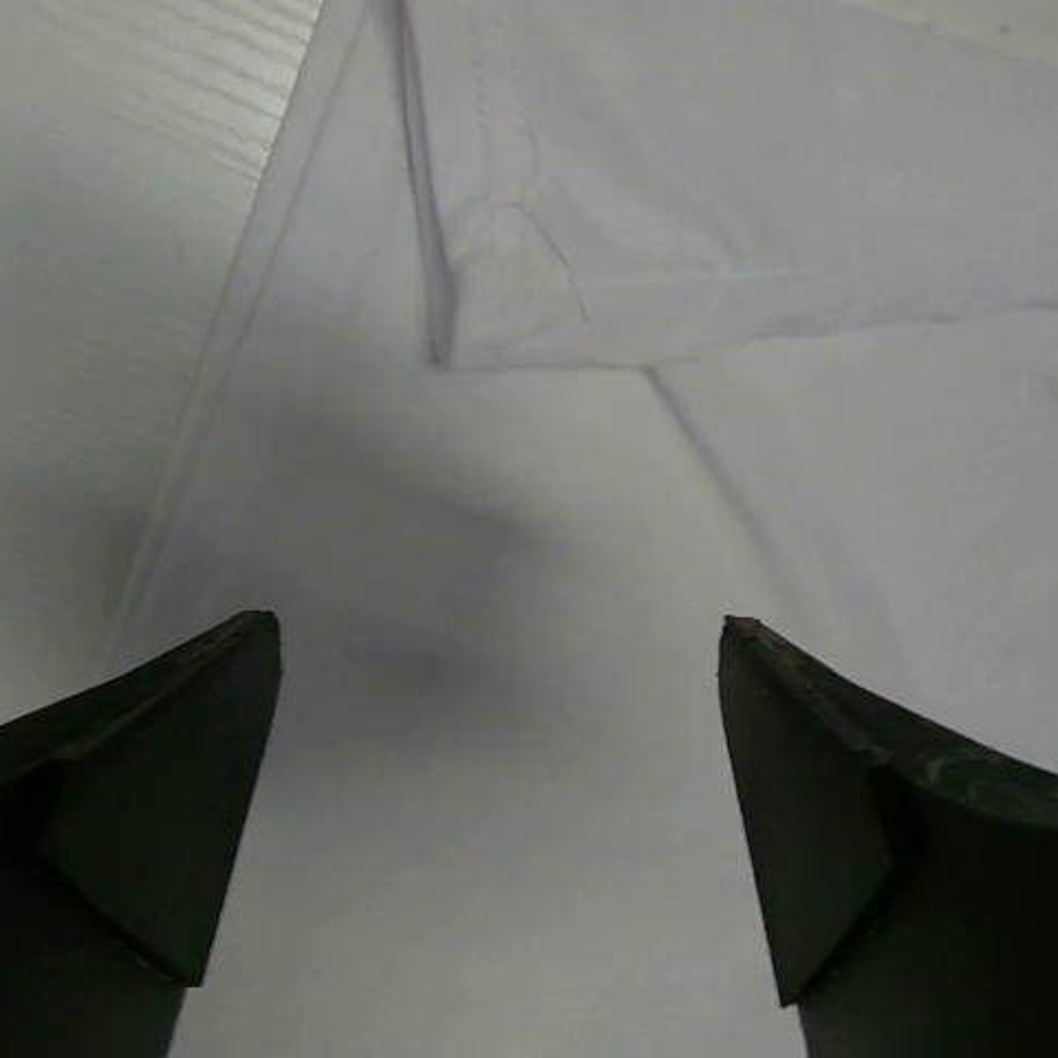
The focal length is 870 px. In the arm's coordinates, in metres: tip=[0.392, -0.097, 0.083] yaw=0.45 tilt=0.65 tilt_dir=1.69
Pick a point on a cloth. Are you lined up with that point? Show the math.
Cloth: pixel (657, 181)
Spot straight below the gripper: (440, 532)
Error right in the picture ≈ 0.052 m
Error up in the picture ≈ 0.082 m
Picture right, in the arm's axes = (cos(yaw), sin(yaw)) = (cos(0.45), sin(0.45)) = (0.900, 0.435)
Picture up, in the arm's axes = (-sin(yaw), cos(yaw)) = (-0.435, 0.900)
Move = error right · picture right + error up · picture up = 0.052 · (0.900, 0.435) + 0.082 · (-0.435, 0.900) = (0.011, 0.096) m
Target = tip + move = (0.392, -0.097) + (0.011, 0.096) = (0.403, -0.001) m
Distance to move = √(0.011² + 0.096²) = 0.097 m
Lined up (within 0.02 m)? 0.097 ≥ 0.02, so no
